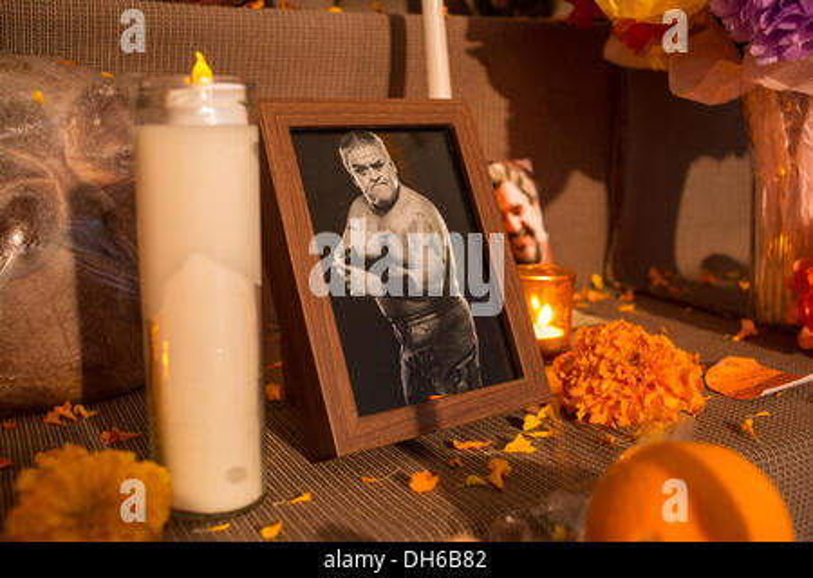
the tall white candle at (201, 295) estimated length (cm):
20.0
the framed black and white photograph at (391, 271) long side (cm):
19.0
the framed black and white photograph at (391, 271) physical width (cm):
13.5
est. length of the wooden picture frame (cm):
18.5
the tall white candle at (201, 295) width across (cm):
5.5
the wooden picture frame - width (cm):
12.9
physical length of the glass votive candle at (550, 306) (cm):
6.3
